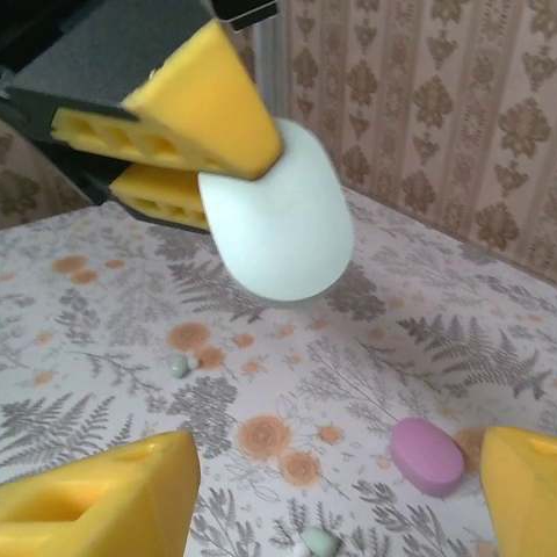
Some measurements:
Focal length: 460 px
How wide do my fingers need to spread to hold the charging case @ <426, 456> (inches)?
2.4
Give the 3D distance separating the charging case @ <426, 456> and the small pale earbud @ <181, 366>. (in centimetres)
22.6
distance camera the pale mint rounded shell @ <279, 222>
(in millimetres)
128
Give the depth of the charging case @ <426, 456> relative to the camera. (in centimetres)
32.9
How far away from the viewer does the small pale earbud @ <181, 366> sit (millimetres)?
409
